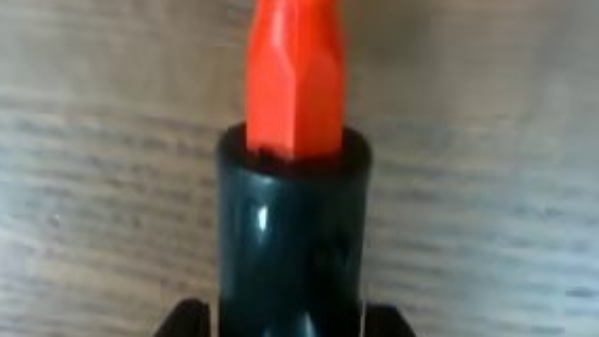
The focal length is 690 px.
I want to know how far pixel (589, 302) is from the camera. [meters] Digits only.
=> 0.107
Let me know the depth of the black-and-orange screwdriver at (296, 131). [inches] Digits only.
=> 2.9
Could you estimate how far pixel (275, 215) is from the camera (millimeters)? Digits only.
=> 76
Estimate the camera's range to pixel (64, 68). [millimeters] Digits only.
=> 92
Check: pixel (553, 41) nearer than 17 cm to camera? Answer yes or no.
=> Yes
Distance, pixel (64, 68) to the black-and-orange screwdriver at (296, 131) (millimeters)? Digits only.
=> 38
